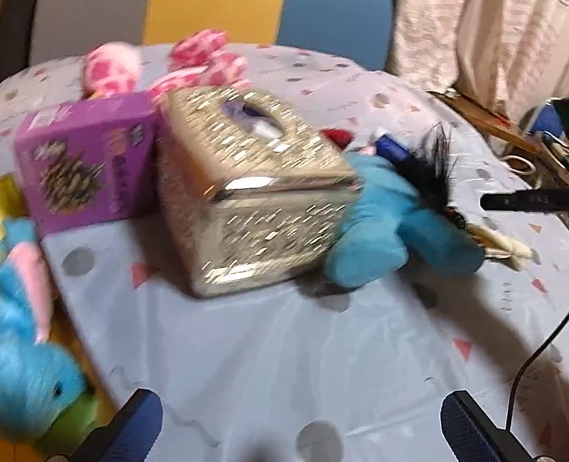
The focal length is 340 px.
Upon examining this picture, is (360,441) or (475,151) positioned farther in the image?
(475,151)

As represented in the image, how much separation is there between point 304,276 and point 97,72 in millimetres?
302

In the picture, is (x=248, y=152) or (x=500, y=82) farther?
(x=500, y=82)

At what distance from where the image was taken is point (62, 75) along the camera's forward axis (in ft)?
1.79

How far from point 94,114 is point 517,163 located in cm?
132.9

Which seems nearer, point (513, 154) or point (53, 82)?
point (53, 82)

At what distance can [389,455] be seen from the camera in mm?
170

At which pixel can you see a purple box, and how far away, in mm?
(86, 164), 231 mm

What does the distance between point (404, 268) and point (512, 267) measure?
0.20 m

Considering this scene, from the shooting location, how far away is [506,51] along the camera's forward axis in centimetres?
102.9

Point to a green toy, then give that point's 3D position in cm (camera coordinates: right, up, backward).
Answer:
(73, 425), at (-13.0, -10.8, -14.5)

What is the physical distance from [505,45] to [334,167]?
1389mm

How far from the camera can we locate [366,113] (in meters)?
0.59

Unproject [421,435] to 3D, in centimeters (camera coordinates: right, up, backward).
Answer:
(9.5, -13.7, -18.4)

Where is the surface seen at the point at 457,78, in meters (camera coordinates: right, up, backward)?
(0.669, 0.649, -1.116)

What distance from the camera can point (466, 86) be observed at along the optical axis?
1.11m

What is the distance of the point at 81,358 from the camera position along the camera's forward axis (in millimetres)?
181

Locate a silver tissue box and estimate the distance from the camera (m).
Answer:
(250, 197), 0.191 m

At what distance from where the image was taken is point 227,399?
18.2 centimetres

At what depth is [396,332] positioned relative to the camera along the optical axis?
25.0 centimetres

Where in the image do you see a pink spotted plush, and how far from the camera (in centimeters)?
(114,69), 29.2 centimeters

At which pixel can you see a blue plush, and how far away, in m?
[391, 235], 0.241 m

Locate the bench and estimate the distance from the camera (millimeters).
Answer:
(261, 376), 199 millimeters
